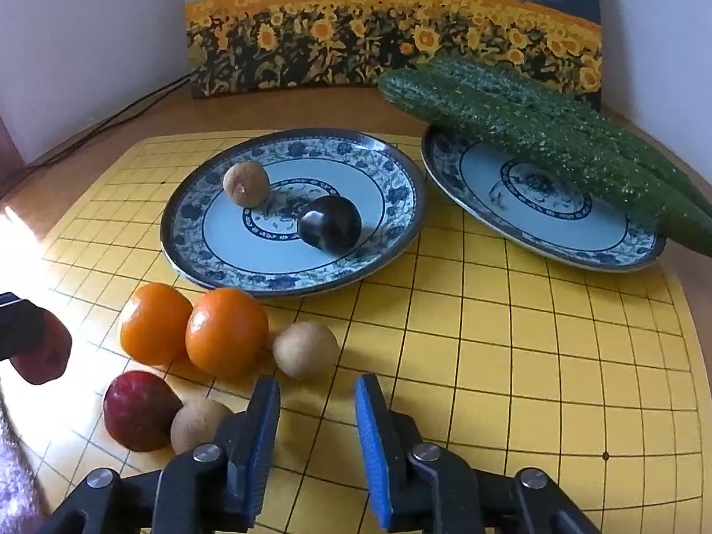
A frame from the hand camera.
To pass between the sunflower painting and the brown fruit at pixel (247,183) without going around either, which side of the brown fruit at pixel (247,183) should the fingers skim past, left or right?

right

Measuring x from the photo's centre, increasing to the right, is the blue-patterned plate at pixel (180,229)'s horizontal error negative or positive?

negative

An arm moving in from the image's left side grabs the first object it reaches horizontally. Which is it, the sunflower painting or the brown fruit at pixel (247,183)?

the brown fruit

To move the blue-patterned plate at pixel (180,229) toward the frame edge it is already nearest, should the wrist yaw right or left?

right

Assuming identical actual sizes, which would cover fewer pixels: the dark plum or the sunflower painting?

the sunflower painting

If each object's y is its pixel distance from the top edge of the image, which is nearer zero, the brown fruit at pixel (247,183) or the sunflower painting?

the sunflower painting

